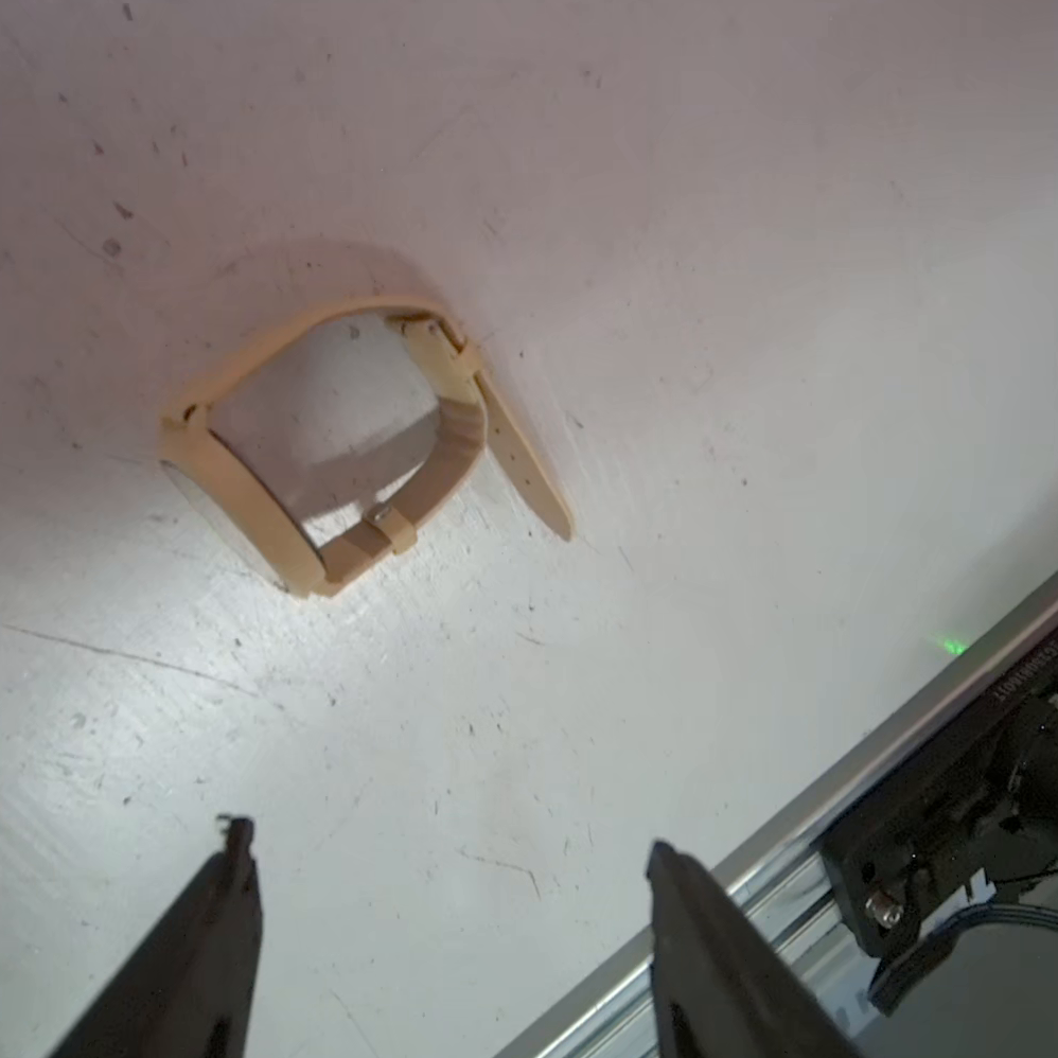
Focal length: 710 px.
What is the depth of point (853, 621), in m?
0.228
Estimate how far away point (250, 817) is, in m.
0.168
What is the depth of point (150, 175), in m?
0.123
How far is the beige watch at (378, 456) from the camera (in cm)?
14.2
